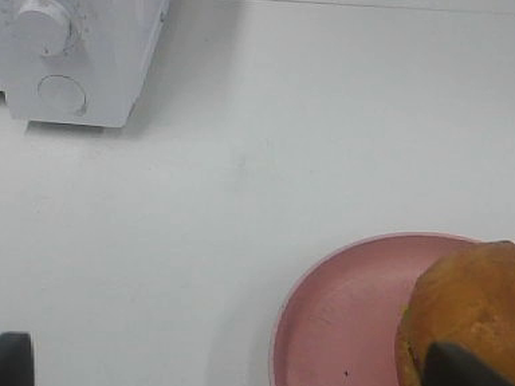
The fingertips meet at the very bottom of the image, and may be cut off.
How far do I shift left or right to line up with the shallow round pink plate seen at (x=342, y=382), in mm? 67 mm right.
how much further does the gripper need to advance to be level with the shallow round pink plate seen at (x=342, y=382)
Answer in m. 0.224 m.
